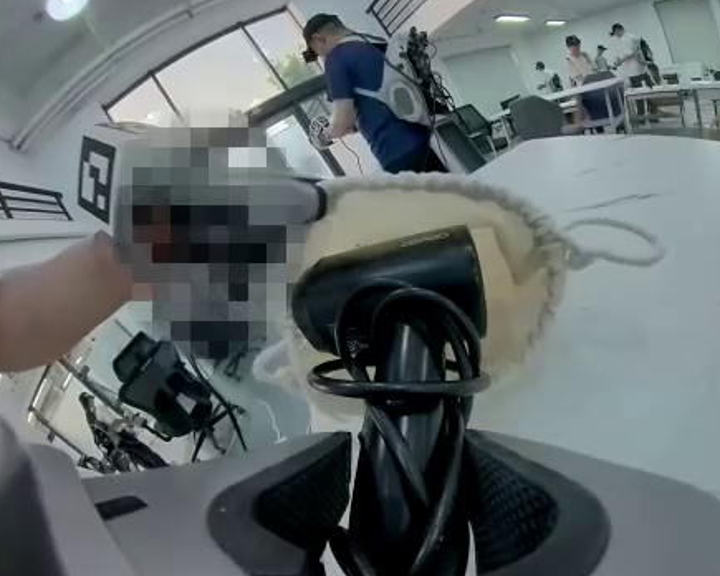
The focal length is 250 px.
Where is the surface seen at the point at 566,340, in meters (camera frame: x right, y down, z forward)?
(0.148, 0.036, 0.140)

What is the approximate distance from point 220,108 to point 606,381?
511.3 cm

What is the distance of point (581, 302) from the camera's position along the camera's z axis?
0.151 meters

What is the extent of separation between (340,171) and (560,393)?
15.933ft

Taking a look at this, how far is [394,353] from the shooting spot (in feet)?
0.339

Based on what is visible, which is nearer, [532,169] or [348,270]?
[348,270]

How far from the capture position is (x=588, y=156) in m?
0.307

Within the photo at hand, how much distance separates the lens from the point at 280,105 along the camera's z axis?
379.4 cm

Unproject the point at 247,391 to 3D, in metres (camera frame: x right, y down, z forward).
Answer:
(-1.143, 0.998, 2.325)

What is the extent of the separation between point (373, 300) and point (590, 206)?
30.7 centimetres

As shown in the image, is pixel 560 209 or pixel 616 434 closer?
pixel 616 434

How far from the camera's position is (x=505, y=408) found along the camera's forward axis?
0.137 meters

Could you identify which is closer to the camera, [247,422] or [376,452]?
[376,452]

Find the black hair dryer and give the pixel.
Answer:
(389, 287)

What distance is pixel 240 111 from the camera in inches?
141.89

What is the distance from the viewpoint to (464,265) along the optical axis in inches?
4.21

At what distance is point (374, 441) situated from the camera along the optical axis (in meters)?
0.086

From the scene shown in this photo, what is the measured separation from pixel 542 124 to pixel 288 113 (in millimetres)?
3965
